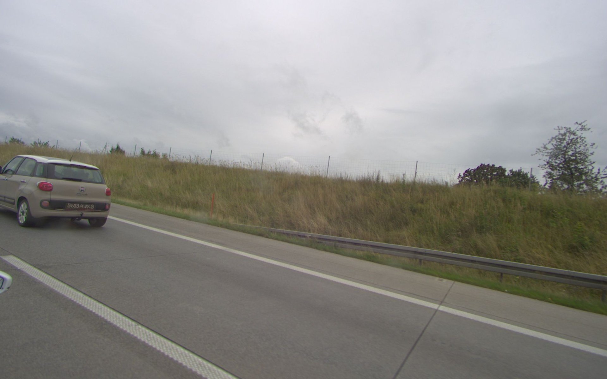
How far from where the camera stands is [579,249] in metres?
10.8

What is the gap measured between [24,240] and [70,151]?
37087mm

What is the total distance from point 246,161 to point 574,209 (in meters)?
18.9

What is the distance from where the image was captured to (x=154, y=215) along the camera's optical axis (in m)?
12.7

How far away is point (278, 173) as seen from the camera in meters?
20.7

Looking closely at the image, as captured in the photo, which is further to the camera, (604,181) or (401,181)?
(604,181)

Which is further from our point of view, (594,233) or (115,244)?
(594,233)

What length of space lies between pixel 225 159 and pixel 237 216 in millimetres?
8654

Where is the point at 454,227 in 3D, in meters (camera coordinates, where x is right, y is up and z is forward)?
(6.14, -1.17, 12.77)

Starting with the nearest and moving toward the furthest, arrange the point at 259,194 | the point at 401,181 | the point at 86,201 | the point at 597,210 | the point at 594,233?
the point at 86,201 → the point at 594,233 → the point at 597,210 → the point at 401,181 → the point at 259,194

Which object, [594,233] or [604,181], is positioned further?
[604,181]

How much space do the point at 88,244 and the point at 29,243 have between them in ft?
3.01

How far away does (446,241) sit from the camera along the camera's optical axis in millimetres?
12489

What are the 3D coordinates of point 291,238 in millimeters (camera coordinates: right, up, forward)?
(-459, -1354, 10921)

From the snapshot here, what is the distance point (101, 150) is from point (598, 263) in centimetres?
3824

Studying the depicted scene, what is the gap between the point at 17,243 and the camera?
5675 mm

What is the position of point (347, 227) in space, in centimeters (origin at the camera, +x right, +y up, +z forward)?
(189, -128, 1394)

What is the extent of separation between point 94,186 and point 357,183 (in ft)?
43.9

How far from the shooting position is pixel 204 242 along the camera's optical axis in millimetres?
8316

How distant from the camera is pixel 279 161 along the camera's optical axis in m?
21.6

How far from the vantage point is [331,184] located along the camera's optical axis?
711 inches

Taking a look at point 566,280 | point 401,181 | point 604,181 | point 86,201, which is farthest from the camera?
point 604,181

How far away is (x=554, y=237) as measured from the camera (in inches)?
453
